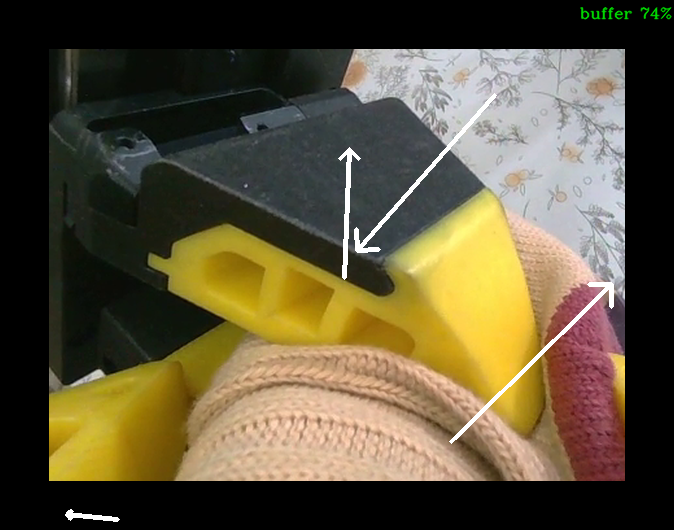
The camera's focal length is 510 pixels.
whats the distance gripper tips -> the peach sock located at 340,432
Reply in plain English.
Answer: It measures 34 mm.
